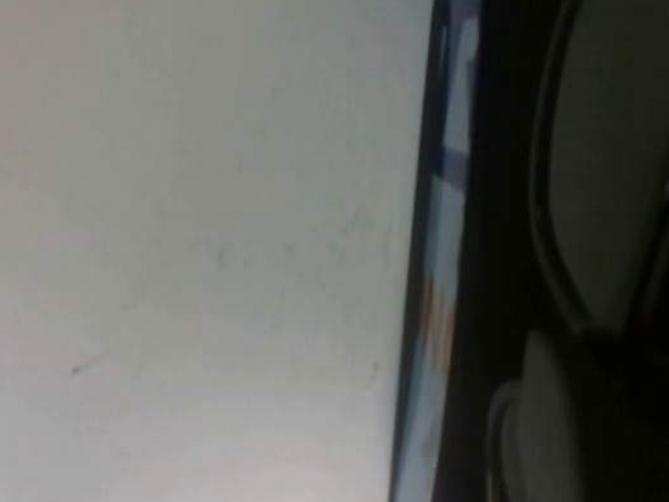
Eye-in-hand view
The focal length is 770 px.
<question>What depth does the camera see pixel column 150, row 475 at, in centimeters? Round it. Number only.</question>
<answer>19</answer>
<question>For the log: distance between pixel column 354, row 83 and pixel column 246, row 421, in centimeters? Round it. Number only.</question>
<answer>9</answer>
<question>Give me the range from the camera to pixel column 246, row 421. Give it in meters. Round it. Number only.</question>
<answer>0.19</answer>
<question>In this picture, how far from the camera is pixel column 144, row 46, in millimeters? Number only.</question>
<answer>174</answer>
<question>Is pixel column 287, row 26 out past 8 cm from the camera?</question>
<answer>Yes</answer>
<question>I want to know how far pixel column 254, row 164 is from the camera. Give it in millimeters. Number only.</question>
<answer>181</answer>
